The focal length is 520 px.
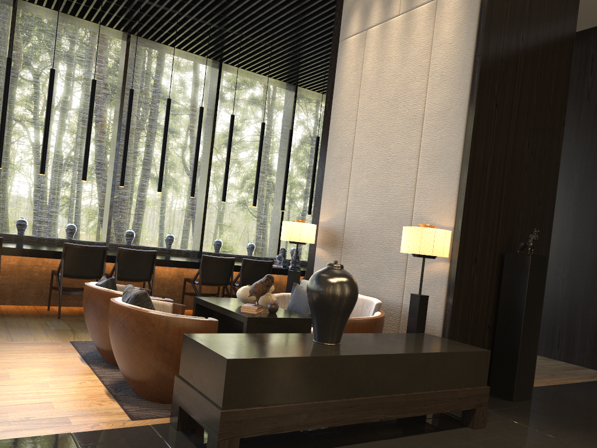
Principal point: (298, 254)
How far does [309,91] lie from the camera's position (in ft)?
31.5

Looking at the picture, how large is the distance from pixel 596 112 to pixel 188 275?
5.65 m

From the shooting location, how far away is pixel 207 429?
8.11 feet

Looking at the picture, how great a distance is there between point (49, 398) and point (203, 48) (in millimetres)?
6691

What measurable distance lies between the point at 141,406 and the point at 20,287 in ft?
12.6

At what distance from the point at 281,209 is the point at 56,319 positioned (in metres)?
3.68

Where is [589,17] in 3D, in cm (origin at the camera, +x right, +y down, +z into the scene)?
(350, -285, 621)

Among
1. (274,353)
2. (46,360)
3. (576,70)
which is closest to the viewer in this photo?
(274,353)

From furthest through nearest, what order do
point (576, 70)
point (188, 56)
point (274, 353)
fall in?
point (188, 56) > point (576, 70) > point (274, 353)

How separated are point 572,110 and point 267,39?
4232mm

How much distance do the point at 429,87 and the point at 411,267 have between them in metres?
1.60

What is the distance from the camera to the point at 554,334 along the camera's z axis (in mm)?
6523

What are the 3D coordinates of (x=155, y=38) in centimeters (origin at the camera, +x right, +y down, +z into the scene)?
(-216, -328, 783)

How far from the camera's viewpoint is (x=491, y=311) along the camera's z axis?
4.40 meters

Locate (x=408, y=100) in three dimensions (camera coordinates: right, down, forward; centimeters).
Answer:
(102, -143, 477)

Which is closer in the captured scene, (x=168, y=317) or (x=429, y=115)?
(x=168, y=317)

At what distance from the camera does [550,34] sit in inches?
180

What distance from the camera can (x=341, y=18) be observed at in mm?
5768

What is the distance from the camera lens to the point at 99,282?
4.03m

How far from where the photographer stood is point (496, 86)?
422cm

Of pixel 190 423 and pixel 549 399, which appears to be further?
pixel 549 399

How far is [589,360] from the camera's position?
614cm
